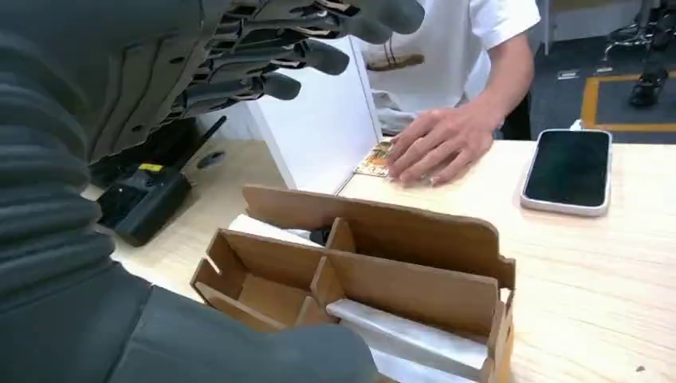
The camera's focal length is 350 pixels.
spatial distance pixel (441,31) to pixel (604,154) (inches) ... 17.2
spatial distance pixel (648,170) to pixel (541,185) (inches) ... 4.1
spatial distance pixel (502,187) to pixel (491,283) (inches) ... 10.2
